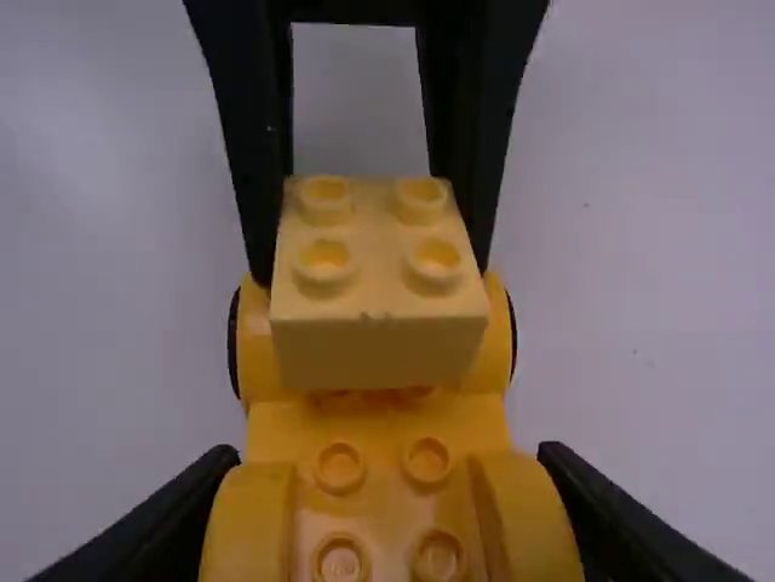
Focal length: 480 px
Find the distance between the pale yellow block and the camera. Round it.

7 cm.

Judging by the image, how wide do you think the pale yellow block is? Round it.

3 cm.

